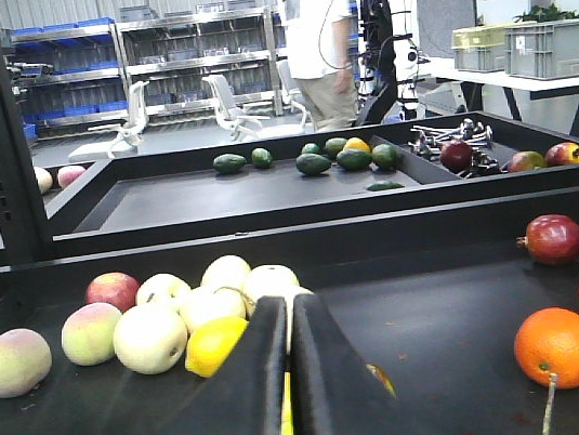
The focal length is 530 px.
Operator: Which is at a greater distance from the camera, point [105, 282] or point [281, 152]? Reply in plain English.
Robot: Between point [281, 152] and point [105, 282], the one that lies farther from the camera is point [281, 152].
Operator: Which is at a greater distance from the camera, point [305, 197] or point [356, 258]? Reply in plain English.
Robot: Between point [356, 258] and point [305, 197], the one that lies farther from the camera is point [305, 197].
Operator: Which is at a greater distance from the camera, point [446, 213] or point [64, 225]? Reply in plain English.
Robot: Between point [64, 225] and point [446, 213], the one that lies farther from the camera is point [64, 225].
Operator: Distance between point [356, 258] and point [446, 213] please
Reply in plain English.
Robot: The real-world distance between point [356, 258] and point [446, 213] is approximately 0.162 m.
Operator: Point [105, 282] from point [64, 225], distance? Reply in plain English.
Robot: Straight-line distance, point [105, 282] to point [64, 225]: 0.426 m.
